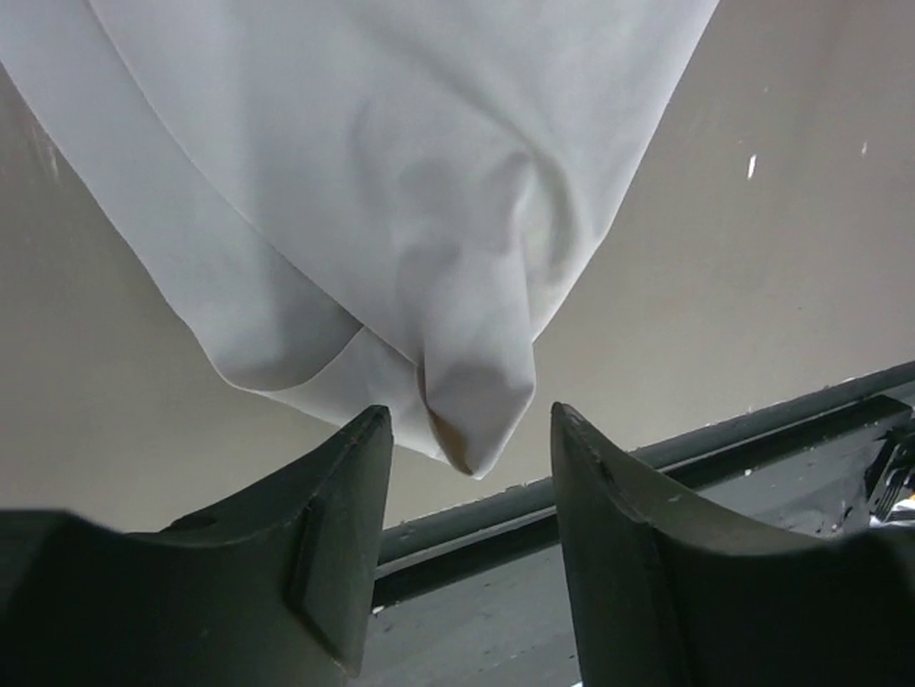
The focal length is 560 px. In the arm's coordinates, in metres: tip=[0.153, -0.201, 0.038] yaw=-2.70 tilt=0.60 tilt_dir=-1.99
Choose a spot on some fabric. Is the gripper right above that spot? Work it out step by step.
Fabric: pixel (366, 192)
Going straight down, the gripper lands at: (444, 389)
Offset right in the picture ~ -0.014 m
Offset up in the picture ~ 0.055 m
Picture right, in the arm's axes = (cos(yaw), sin(yaw)) = (cos(-2.70), sin(-2.70)) = (-0.904, -0.427)
Picture up, in the arm's axes = (-sin(yaw), cos(yaw)) = (0.427, -0.904)
Move = offset right * picture right + offset up * picture up = -0.014 * (-0.904, -0.427) + 0.055 * (0.427, -0.904) = (0.036, -0.044) m
Goal = tip + move = (0.153, -0.201) + (0.036, -0.044) = (0.189, -0.245) m
Distance to move = sqrt(0.036**2 + (-0.044)**2) = 0.057 m
Lined up (within 0.02 m)? 0.057 >= 0.02, so no
